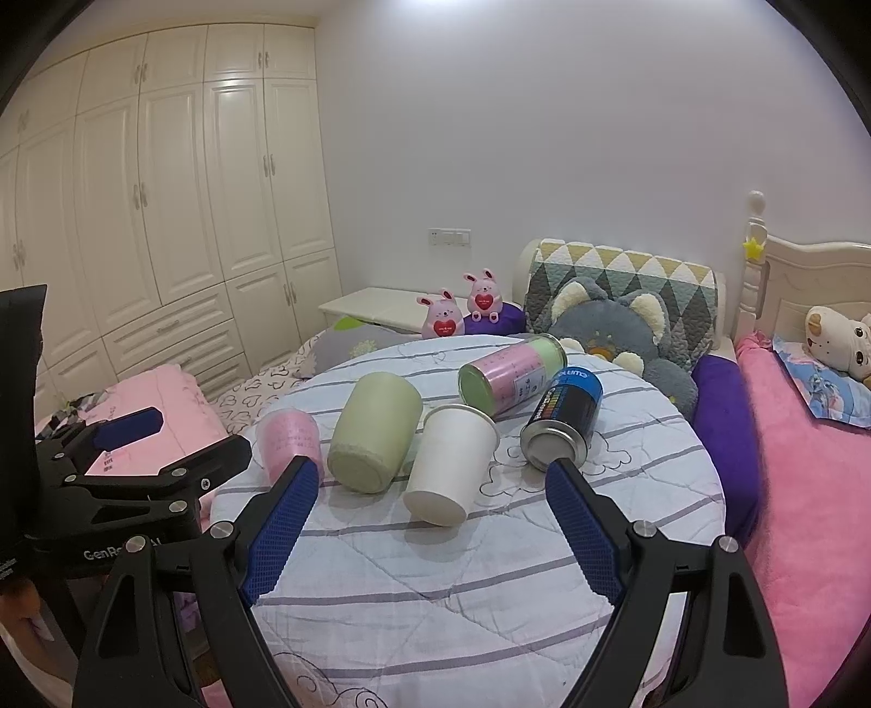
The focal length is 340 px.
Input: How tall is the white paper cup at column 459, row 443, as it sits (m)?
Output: As it sits, the white paper cup at column 459, row 443 is 0.060 metres tall.
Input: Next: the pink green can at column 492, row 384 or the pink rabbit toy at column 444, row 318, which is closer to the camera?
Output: Of the pink green can at column 492, row 384 and the pink rabbit toy at column 444, row 318, the camera is closer to the pink green can.
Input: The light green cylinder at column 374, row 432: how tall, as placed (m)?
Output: In this pose, the height of the light green cylinder at column 374, row 432 is 0.070 metres.
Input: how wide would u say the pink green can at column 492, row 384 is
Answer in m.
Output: A gripper closing on the pink green can at column 492, row 384 needs an opening of about 0.064 metres.
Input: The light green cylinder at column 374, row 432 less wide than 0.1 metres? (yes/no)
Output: yes
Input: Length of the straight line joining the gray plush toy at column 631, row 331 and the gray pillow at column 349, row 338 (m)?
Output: The gray plush toy at column 631, row 331 and the gray pillow at column 349, row 338 are 1.024 metres apart.
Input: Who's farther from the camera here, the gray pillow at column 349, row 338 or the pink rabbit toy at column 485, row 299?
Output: Ranking the gray pillow at column 349, row 338 and the pink rabbit toy at column 485, row 299 by depth, the farther comes out as the gray pillow.
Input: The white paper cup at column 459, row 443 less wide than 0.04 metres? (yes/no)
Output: no
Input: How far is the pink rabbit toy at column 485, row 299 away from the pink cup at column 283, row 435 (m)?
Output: The vector from the pink rabbit toy at column 485, row 299 to the pink cup at column 283, row 435 has a length of 0.831 metres.
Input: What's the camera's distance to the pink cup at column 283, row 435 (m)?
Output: In camera coordinates, the pink cup at column 283, row 435 has a depth of 0.289 metres.
